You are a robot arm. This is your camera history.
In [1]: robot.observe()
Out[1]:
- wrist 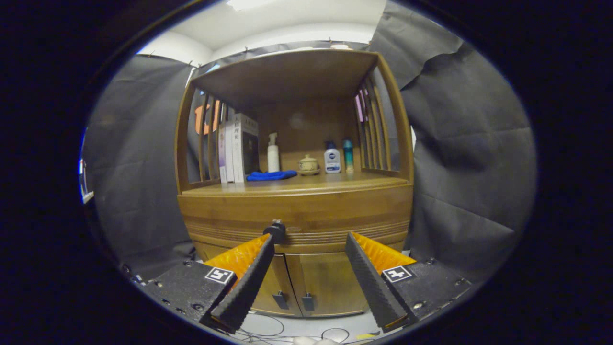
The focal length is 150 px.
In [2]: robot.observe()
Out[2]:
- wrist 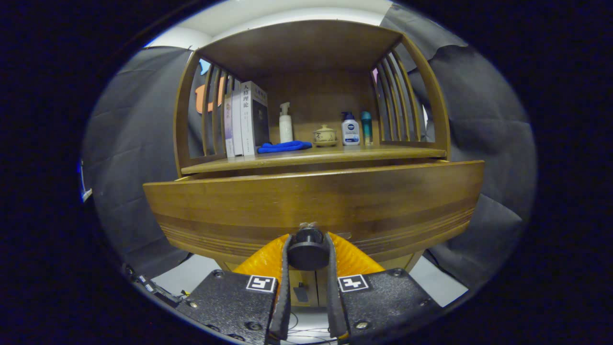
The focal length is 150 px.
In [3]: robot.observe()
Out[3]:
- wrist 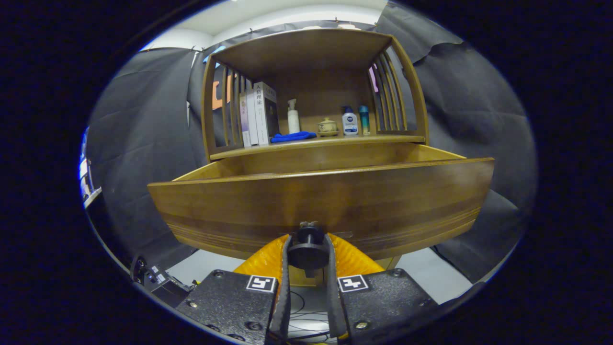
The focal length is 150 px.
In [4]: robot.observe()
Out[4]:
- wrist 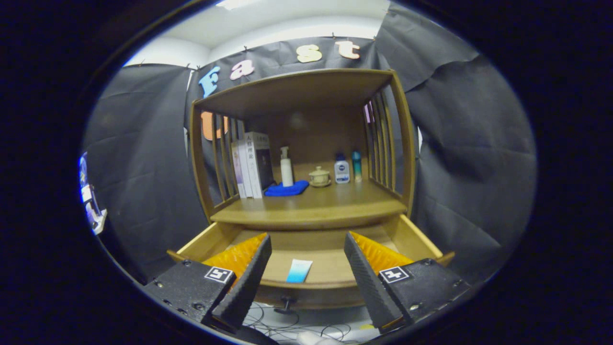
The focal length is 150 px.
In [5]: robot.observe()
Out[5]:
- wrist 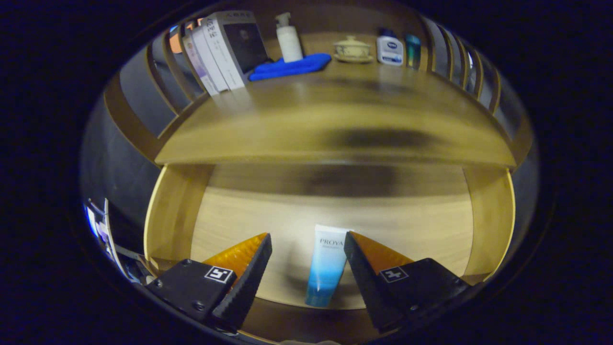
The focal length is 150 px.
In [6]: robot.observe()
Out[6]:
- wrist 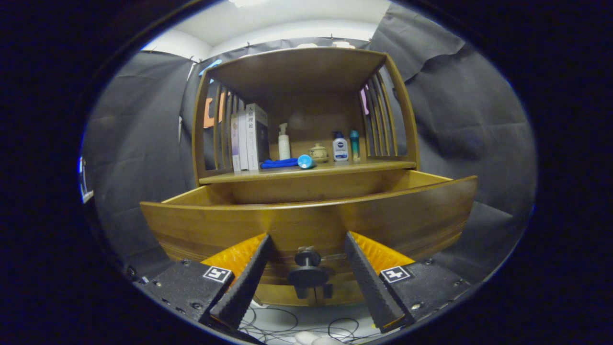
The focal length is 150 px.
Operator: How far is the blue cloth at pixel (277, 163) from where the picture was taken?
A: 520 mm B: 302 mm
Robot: A
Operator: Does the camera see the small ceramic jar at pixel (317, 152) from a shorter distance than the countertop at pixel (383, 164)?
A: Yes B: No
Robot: B
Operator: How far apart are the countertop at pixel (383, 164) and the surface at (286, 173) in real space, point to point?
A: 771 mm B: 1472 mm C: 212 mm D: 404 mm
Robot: C
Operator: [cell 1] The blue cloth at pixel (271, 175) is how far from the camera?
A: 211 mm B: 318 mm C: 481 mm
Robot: C
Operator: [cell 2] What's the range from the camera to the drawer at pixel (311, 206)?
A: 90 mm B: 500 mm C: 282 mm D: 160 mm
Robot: D
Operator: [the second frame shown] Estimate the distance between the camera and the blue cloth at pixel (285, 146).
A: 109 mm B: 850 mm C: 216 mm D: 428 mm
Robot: D
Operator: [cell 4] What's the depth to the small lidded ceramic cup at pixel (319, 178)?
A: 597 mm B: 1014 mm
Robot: A
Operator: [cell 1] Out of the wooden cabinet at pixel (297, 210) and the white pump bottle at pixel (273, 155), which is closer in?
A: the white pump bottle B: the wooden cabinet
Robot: B
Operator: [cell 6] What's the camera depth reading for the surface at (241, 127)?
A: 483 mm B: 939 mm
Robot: A
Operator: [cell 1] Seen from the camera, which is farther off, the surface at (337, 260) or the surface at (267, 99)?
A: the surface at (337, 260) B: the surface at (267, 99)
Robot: B
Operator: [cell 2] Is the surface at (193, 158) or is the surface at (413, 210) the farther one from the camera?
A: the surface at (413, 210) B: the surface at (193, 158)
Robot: B
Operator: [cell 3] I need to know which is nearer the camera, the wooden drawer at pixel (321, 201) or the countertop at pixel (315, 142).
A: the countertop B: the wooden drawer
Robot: B
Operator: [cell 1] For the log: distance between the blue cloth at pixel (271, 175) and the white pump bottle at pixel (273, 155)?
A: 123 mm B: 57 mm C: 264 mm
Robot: A
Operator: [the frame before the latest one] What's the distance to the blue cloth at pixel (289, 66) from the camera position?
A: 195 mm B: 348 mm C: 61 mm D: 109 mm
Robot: A
